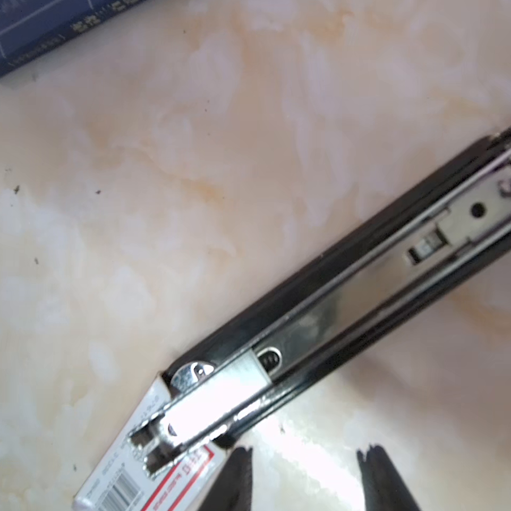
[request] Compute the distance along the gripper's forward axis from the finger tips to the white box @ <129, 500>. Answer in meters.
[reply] 0.028 meters in the pointing direction.
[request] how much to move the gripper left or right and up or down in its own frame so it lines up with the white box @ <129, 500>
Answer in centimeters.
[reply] Move the gripper 7.0 centimeters to the left and 5.8 centimeters down.
